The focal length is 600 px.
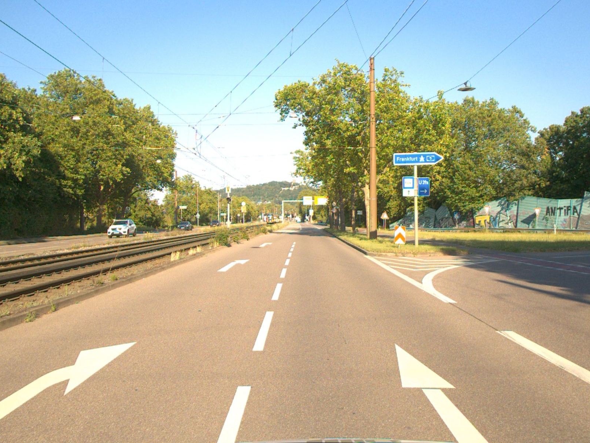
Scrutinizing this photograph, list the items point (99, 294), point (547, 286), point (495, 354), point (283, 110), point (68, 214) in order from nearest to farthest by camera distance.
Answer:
point (495, 354), point (99, 294), point (547, 286), point (283, 110), point (68, 214)

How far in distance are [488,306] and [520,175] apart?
68.5 meters

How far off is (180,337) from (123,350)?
2.91ft

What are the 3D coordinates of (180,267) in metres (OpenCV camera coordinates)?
(-3.71, 1.41, 19.63)

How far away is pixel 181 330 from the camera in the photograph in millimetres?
8495

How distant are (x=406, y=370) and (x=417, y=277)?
35.4 ft

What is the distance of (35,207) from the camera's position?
6038 centimetres

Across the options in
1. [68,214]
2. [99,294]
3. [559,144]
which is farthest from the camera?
[559,144]

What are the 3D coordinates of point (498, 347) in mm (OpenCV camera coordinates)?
(2580, 1519, 7449)

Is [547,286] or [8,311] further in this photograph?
[547,286]

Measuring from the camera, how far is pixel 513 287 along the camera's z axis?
48.2ft

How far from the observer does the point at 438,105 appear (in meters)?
41.4

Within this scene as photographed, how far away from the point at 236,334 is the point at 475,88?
16030 mm

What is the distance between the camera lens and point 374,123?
48203mm

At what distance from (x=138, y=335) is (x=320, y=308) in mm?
3610

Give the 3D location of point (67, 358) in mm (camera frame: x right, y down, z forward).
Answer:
(-2588, 1485, 6924)

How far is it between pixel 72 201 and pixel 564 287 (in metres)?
60.8

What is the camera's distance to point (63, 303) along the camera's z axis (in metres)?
10.4

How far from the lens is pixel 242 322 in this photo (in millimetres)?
9025

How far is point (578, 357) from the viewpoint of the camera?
6826mm

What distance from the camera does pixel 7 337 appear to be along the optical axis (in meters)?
7.95

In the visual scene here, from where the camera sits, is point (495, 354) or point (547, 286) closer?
point (495, 354)

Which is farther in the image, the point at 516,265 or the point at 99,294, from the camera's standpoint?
the point at 516,265
